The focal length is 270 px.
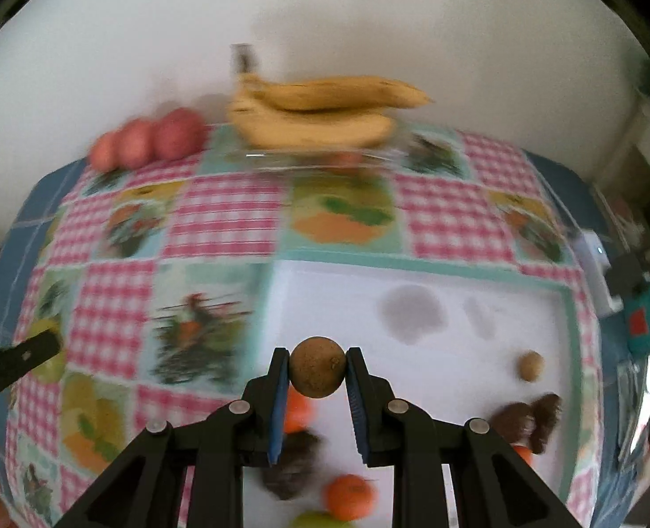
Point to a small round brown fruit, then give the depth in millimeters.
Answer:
(317, 366), 109 millimeters

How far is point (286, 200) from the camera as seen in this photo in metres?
0.28

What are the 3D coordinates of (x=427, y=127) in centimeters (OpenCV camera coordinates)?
(15.9, -21.4, 36.4)

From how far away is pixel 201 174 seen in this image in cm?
31.2

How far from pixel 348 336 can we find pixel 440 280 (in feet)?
0.31

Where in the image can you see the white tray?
(338, 301)

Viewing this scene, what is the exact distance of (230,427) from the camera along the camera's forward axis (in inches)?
2.38

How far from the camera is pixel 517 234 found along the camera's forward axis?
0.26 m

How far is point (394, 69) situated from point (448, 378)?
0.38 meters

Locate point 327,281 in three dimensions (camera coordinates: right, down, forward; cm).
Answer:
(0.2, 1.4, 22.9)

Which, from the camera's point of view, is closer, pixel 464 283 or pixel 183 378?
pixel 183 378

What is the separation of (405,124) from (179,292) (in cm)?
38.0

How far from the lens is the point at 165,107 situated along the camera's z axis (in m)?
0.34

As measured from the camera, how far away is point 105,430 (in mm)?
159

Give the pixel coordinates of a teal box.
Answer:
(648, 323)

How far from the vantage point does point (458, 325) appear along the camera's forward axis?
0.21 metres

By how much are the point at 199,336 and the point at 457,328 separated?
0.734 feet

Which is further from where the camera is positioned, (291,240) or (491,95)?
(491,95)

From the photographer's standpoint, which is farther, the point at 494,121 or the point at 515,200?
the point at 494,121

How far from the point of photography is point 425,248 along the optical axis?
0.806 ft
